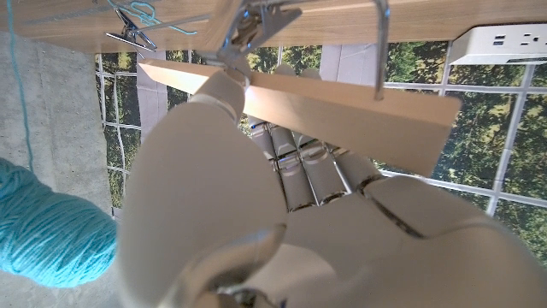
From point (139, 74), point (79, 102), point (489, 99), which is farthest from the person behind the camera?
point (79, 102)

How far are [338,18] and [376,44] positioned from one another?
0.168 meters

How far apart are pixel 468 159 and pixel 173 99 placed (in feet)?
2.909

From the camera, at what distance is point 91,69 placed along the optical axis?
0.882 m

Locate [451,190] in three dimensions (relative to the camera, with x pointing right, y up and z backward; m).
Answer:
(0.423, -0.067, -0.441)

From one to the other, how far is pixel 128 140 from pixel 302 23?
86.0 centimetres

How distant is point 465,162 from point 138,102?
3.545ft

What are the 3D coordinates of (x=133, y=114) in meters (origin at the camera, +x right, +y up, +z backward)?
(-0.582, 0.177, -0.817)

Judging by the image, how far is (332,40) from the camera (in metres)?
0.467

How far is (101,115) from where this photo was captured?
90.4 centimetres

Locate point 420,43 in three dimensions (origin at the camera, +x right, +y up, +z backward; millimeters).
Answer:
(346, 244, -437)

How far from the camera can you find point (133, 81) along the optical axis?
78.6 centimetres

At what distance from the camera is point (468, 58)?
1.211ft

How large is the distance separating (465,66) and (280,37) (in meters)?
0.413

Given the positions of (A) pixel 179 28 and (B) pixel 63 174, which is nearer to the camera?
(A) pixel 179 28

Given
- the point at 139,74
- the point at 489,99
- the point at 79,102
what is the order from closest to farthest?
the point at 489,99 < the point at 139,74 < the point at 79,102

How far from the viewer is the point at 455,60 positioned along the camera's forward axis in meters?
0.390

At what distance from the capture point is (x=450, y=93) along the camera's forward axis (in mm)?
426

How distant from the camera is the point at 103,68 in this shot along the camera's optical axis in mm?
845

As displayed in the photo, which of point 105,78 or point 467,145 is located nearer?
point 467,145

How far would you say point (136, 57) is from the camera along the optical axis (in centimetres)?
76.2

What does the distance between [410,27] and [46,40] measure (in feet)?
3.835

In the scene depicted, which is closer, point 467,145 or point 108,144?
point 467,145
